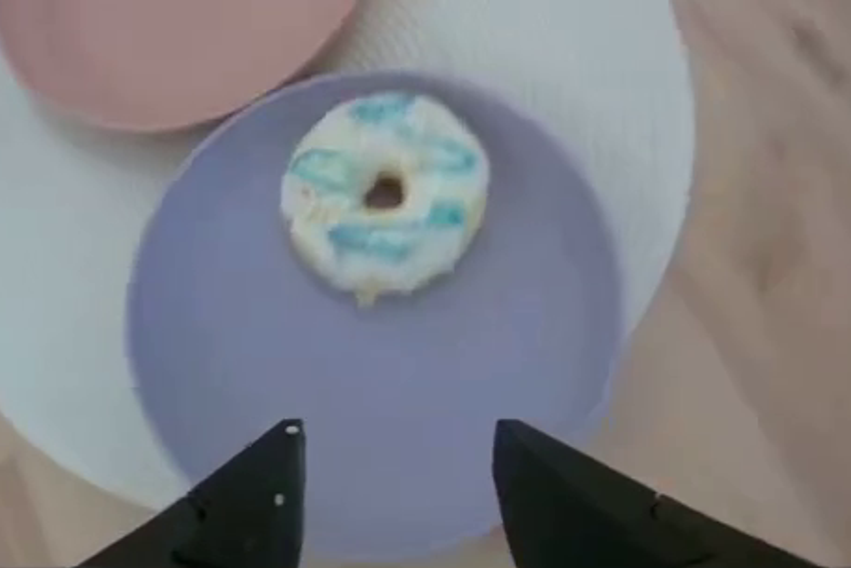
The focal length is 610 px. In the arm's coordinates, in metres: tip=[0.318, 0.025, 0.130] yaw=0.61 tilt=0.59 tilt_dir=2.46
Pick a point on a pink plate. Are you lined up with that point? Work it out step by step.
Pink plate: at (140, 64)
Where the gripper would land: (432, 453)
Error right in the picture ≈ -0.137 m
Error up in the picture ≈ 0.188 m
Picture right, in the arm's axes = (cos(yaw), sin(yaw)) = (cos(0.61), sin(0.61)) = (0.820, 0.573)
Picture up, in the arm's axes = (-sin(yaw), cos(yaw)) = (-0.573, 0.820)
Move = error right × picture right + error up × picture up = -0.137 × (0.820, 0.573) + 0.188 × (-0.573, 0.820) = (-0.220, 0.076) m
Goal = tip + move = (0.318, 0.025) + (-0.220, 0.076) = (0.098, 0.101) m
Distance to move = √((-0.220)² + 0.076²) = 0.233 m
Lined up (within 0.02 m)? 0.233 ≥ 0.02, so no
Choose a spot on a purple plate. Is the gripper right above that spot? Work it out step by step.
Purple plate: at (401, 373)
Where the gripper would land: (432, 453)
Error right in the picture ≈ -0.011 m
Error up in the picture ≈ 0.032 m
Picture right, in the arm's axes = (cos(yaw), sin(yaw)) = (cos(0.61), sin(0.61)) = (0.820, 0.573)
Picture up, in the arm's axes = (-sin(yaw), cos(yaw)) = (-0.573, 0.820)
Move = error right × picture right + error up × picture up = -0.011 × (0.820, 0.573) + 0.032 × (-0.573, 0.820) = (-0.027, 0.020) m
Goal = tip + move = (0.318, 0.025) + (-0.027, 0.020) = (0.291, 0.045) m
Distance to move = √((-0.027)² + 0.020²) = 0.034 m
Lined up (within 0.02 m)? 0.034 ≥ 0.02, so no
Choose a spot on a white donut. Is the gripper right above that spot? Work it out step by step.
White donut: at (388, 148)
Where the gripper would land: (432, 453)
Error right in the picture ≈ -0.012 m
Error up in the picture ≈ 0.117 m
Picture right, in the arm's axes = (cos(yaw), sin(yaw)) = (cos(0.61), sin(0.61)) = (0.820, 0.573)
Picture up, in the arm's axes = (-sin(yaw), cos(yaw)) = (-0.573, 0.820)
Move = error right × picture right + error up × picture up = -0.012 × (0.820, 0.573) + 0.117 × (-0.573, 0.820) = (-0.077, 0.089) m
Goal = tip + move = (0.318, 0.025) + (-0.077, 0.089) = (0.241, 0.114) m
Distance to move = √((-0.077)² + 0.089²) = 0.118 m
Lined up (within 0.02 m)? 0.118 ≥ 0.02, so no
